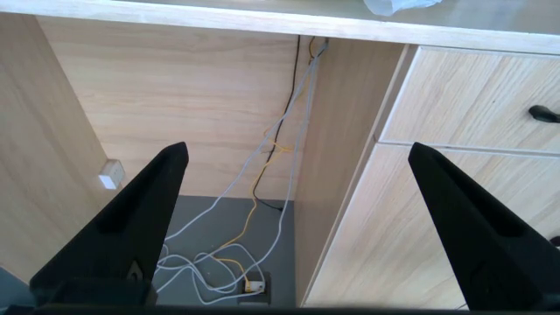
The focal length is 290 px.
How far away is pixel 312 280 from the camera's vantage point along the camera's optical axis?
0.750 m

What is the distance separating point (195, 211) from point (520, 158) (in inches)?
43.32

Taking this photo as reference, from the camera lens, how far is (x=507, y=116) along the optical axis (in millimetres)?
340

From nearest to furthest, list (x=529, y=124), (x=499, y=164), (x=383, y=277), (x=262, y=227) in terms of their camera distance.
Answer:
(x=529, y=124)
(x=499, y=164)
(x=383, y=277)
(x=262, y=227)

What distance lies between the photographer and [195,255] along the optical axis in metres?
1.128

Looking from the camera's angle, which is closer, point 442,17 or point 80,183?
point 442,17

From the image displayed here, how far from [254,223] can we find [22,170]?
0.751 m

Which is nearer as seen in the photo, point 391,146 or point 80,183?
point 391,146

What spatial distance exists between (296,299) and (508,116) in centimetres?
90.8

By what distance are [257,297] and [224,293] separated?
0.119 m

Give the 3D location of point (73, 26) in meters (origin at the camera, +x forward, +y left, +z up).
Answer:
(0.777, 0.549, 0.371)

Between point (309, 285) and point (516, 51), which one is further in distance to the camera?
point (309, 285)

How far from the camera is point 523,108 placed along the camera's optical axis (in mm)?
331

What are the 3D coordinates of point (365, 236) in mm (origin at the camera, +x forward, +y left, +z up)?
(546, -153, -129)

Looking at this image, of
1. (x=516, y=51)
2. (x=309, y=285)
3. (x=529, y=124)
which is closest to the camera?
(x=516, y=51)

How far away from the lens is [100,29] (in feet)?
2.553

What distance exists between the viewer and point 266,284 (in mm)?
1074

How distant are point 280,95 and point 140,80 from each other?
1.389 ft

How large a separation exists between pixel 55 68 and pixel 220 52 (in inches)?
18.64

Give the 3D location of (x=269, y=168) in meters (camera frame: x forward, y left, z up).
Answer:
(1.144, 0.048, -0.008)

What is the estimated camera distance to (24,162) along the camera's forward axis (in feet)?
2.524

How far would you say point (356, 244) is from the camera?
57.1 centimetres

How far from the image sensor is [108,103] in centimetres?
95.0
